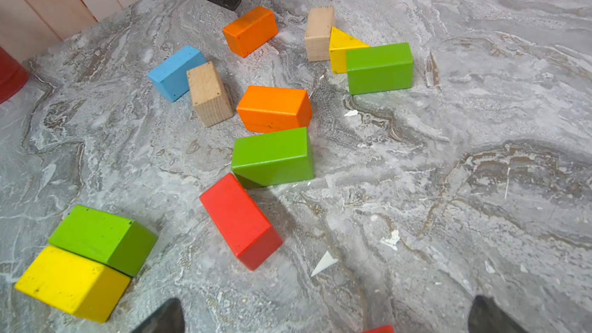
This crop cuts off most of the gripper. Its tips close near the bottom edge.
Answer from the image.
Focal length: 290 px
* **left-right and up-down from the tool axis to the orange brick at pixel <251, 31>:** Left by 0.096 m, then up by 0.049 m.
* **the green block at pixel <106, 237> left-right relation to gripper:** Left.
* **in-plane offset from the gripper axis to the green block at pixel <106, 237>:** Left by 0.156 m, then down by 0.055 m.
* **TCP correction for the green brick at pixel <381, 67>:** Right by 0.046 m, then up by 0.031 m.
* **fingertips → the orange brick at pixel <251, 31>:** 0.326 m.
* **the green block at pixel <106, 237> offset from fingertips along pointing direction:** 0.092 m.
